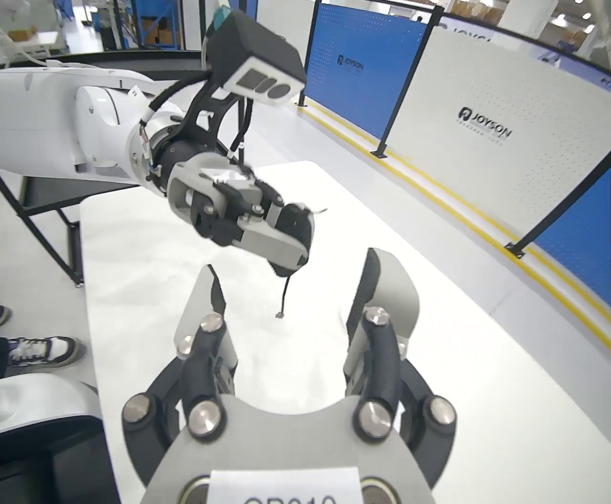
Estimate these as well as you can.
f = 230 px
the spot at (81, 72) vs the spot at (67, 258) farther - The spot at (67, 258).
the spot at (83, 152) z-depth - 22.7 centimeters.
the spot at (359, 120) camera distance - 213.7 centimeters.
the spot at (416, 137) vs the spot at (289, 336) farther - The spot at (416, 137).
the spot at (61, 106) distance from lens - 20.2 centimeters.
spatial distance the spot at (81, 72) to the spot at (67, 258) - 115.8 centimeters.
